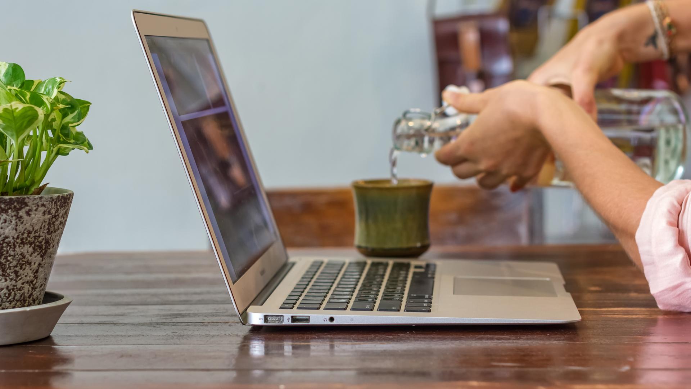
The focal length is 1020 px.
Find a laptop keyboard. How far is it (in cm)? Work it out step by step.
Position in the image: (363, 286)
Edges: (289, 293), (432, 285)
Apparent size = √((432 - 289)² + (293 - 285)²) = 143 px
True size ≈ 10.4 cm
Depth = focal length × true size / apparent size = 1020 × 10.4 / 143 = 74.2 cm
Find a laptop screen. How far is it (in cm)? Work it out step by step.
Position in the image: (213, 150)
Edges: (174, 37), (253, 262)
Apparent size = √((253 - 174)² + (262 - 37)²) = 238 px
True size ≈ 17.3 cm
Depth = focal length × true size / apparent size = 1020 × 17.3 / 238 = 74.1 cm
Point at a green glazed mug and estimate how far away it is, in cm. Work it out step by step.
Position in the image: (392, 217)
Edges: (389, 256), (399, 178)
Apparent size = √((399 - 389)² + (256 - 178)²) = 79 px
True size ≈ 6.9 cm
Depth = focal length × true size / apparent size = 1020 × 6.9 / 79 = 89.1 cm
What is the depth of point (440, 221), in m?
1.315
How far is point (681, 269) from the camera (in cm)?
69.8
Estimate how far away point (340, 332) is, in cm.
66.6
